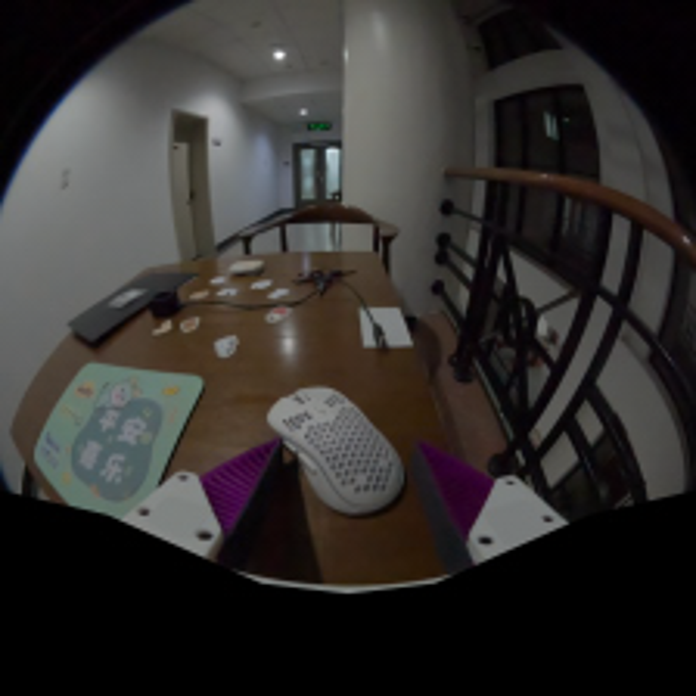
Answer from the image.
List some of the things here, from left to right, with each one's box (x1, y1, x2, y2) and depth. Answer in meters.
- small white sticker: [214, 336, 239, 357]; 0.322 m
- wooden chair: [236, 202, 398, 270]; 1.236 m
- small white sticker: [264, 308, 292, 323]; 0.390 m
- white paper card: [360, 308, 413, 348]; 0.371 m

